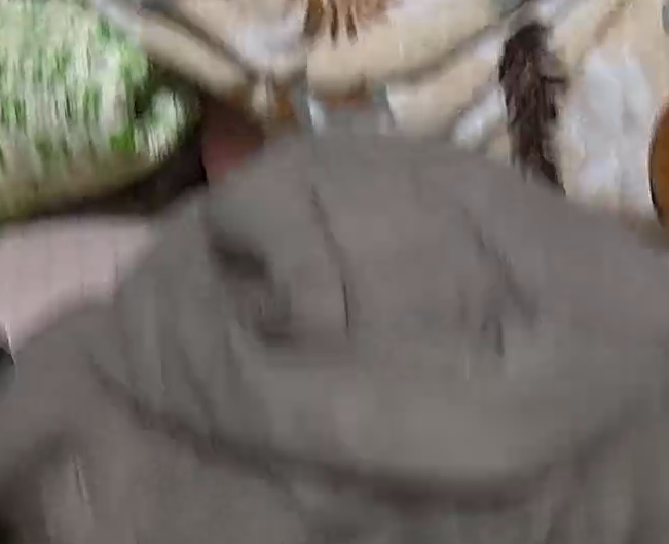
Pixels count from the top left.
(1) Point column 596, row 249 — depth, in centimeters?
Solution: 27.0cm
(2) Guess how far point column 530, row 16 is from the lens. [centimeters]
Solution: 44.2cm
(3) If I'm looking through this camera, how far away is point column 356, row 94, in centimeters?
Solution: 48.3cm
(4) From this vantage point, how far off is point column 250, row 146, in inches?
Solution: 22.7in
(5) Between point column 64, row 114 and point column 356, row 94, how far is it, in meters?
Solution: 0.254m
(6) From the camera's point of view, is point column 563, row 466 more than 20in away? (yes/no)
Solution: No
